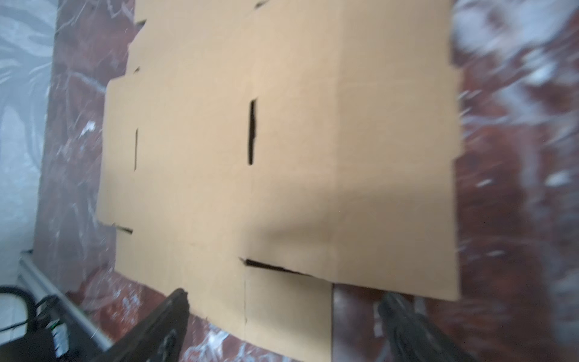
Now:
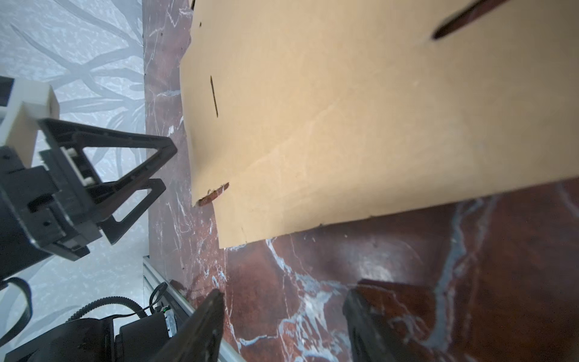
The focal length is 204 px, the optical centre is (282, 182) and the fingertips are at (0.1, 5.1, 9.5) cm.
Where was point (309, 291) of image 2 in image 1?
[213, 328]
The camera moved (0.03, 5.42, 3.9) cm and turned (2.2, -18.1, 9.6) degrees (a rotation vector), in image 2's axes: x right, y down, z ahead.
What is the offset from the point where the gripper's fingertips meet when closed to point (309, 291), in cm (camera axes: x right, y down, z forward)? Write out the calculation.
Match in image 1: (213, 328)
Lens distortion: small, but non-square pixels can throw off triangulation
Depth: about 11.6 cm
Right of the camera: about 1.5 cm
Down from the camera: about 5.8 cm
From the fingertips = (right, down, depth) - fingertips = (1.5, 5.8, 11.6) - (0.1, 5.1, 9.5) = (1.4, 0.7, 2.1) cm
Between the fingers? no
